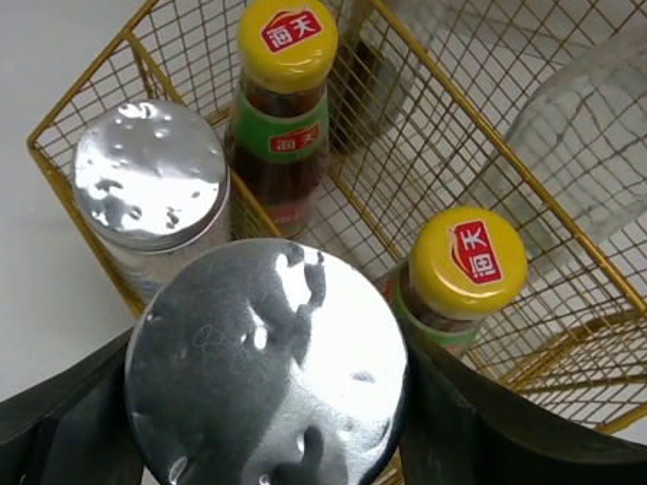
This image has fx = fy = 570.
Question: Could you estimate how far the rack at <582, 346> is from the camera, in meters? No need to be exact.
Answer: Approximately 0.35m.

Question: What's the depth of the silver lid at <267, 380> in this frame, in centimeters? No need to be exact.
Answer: Approximately 10cm.

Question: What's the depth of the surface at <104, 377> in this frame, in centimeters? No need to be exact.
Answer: Approximately 10cm.

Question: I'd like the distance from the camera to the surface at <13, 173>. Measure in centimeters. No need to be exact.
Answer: Approximately 40cm.

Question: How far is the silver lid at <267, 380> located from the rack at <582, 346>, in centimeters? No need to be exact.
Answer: Approximately 30cm.

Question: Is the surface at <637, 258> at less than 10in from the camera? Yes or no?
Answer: No.

